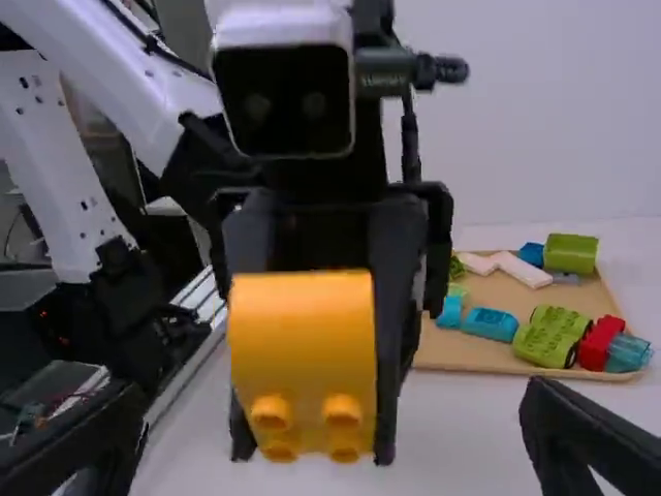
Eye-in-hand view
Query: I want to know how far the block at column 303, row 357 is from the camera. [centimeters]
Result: Roughly 8.4 cm from the viewpoint.
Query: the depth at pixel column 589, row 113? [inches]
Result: 25.6 in, roughly.
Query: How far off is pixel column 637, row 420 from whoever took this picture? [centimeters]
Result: The camera is 37.0 cm from pixel column 637, row 420.
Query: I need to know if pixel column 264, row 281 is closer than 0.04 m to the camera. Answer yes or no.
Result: no
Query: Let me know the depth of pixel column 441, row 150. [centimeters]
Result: Depth: 74.0 cm.
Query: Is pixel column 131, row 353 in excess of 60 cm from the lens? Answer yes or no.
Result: no
